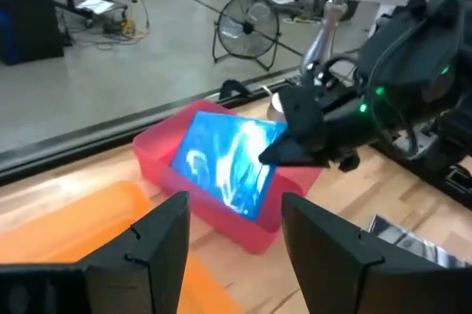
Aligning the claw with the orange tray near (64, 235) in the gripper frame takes 191 mm to the left and 162 mm down.
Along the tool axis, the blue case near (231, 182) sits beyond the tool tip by 258 mm.
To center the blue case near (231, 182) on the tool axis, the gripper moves 16 mm to the right and 113 mm down.
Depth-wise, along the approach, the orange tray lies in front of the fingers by 206 mm.
